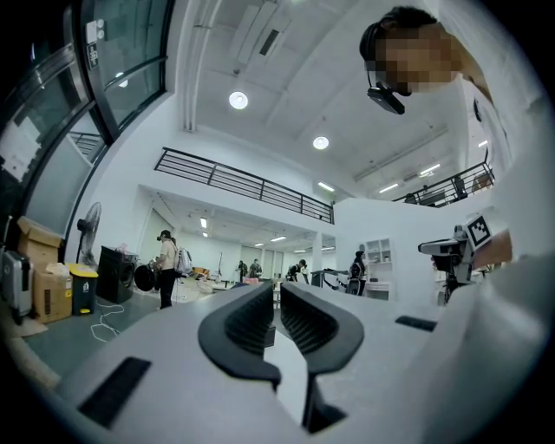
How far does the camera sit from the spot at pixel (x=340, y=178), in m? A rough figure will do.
Its depth is about 6.01m.

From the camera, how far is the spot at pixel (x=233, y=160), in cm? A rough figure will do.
Somewhere near 376cm.

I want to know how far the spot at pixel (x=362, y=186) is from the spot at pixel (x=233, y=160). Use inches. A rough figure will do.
The distance is about 293in.

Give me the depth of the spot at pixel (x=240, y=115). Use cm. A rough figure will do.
404cm from the camera.

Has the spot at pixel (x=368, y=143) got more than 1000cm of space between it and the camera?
Nope

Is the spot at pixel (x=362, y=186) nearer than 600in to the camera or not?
Yep

